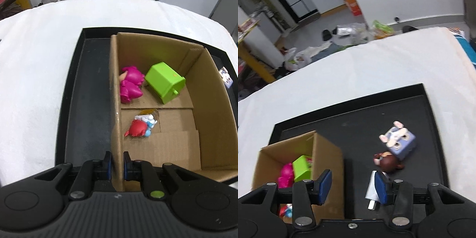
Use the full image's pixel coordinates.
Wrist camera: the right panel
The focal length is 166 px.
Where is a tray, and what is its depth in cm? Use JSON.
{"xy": [361, 129], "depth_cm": 35.2}
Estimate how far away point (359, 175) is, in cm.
30.4
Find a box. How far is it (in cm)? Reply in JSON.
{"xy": [326, 156], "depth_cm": 25.9}
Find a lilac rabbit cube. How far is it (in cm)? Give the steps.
Location: (398, 140)
Opposite edges: (388, 150), (408, 130)
Span in the image = √((408 - 388)² + (150 - 130)²) = 28 px
Actual span ≈ 4.7 cm
Depth = focal length · actual span / span in the image = 166 · 4.7 / 28 = 27.9 cm
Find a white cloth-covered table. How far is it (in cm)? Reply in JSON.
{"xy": [348, 76], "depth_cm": 45.8}
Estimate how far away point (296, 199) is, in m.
0.072
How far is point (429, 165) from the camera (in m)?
0.258
